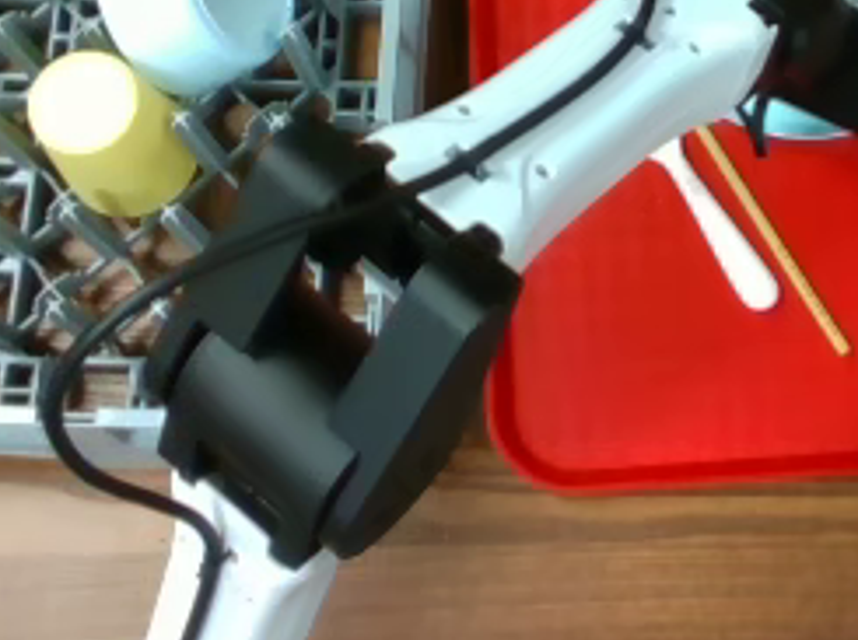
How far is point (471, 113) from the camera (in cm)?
52.5
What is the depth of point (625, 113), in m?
0.55
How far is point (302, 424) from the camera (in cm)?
50.4
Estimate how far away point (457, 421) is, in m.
0.52
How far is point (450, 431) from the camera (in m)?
0.52
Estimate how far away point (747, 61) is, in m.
0.60
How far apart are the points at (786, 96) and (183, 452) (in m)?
0.38
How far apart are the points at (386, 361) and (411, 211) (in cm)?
4.7
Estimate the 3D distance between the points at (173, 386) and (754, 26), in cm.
24.2
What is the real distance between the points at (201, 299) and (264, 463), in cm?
5.6
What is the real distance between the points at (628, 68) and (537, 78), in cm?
3.4
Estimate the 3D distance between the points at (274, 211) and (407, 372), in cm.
6.4
